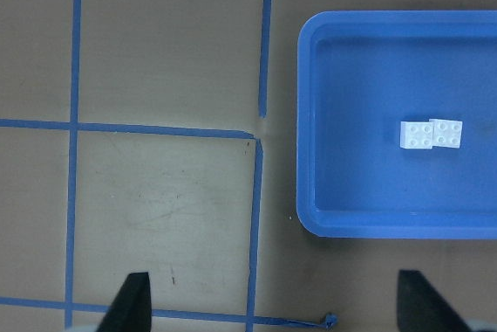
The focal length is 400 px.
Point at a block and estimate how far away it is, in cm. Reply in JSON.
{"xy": [415, 136], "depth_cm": 48.2}
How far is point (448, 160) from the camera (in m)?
0.502
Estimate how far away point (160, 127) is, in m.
0.518
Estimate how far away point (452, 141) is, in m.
0.481
